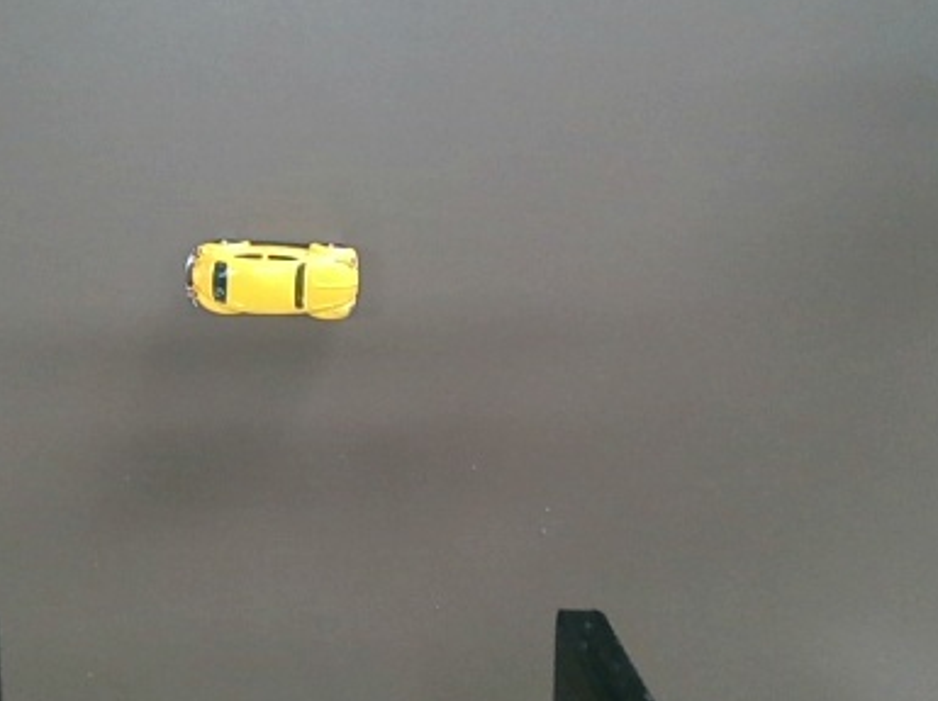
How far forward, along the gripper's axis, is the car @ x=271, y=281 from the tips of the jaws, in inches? 16.8 inches
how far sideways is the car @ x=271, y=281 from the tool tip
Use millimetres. 32 millimetres left
